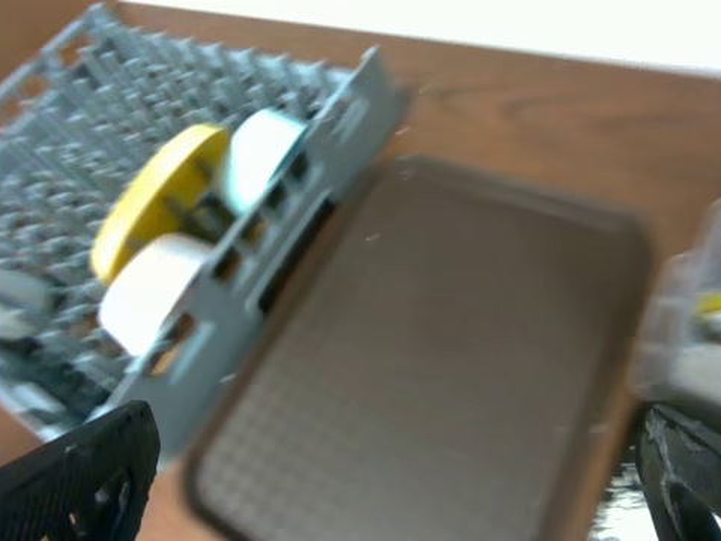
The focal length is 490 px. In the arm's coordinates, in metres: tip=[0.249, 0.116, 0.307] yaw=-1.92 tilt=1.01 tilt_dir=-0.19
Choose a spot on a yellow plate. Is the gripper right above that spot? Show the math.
Yellow plate: pixel (173, 179)
Going straight down, the gripper lands at: (492, 539)
Error right in the picture ~ -0.232 m
Error up in the picture ~ 0.259 m
Picture right, in the arm's axes = (cos(yaw), sin(yaw)) = (cos(-1.92), sin(-1.92)) = (-0.342, -0.940)
Picture up, in the arm's axes = (-sin(yaw), cos(yaw)) = (0.940, -0.342)
Move = error right * picture right + error up * picture up = -0.232 * (-0.342, -0.940) + 0.259 * (0.940, -0.342) = (0.323, 0.130) m
New position = tip + move = (0.249, 0.116) + (0.323, 0.130) = (0.572, 0.246) m
Length of the move = sqrt(0.323**2 + 0.130**2) = 0.348 m
Lined up (within 0.02 m)? 0.348 >= 0.02, so no
